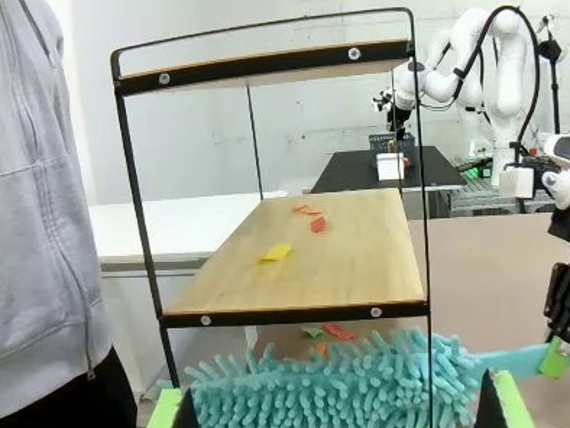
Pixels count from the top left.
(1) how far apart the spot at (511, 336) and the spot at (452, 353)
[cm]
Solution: roughly 20 cm
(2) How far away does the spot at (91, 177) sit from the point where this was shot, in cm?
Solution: That's 195 cm.
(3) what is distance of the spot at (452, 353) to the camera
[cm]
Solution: About 44 cm from the camera.
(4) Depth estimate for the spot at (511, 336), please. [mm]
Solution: Estimated at 596 mm.
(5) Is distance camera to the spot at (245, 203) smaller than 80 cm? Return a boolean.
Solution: False
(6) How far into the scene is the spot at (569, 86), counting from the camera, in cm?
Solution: It's about 340 cm away.
